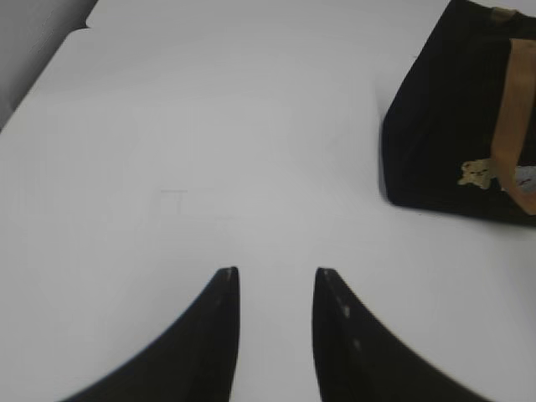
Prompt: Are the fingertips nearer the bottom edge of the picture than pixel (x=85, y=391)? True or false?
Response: false

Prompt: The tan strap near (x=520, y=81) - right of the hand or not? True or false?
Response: true

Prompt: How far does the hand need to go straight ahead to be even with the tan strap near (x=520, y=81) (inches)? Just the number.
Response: 10.1

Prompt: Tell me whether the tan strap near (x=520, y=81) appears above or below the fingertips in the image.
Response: above

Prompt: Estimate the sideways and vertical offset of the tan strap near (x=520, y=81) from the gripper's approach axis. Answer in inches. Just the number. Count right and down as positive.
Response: (8.1, -1.3)

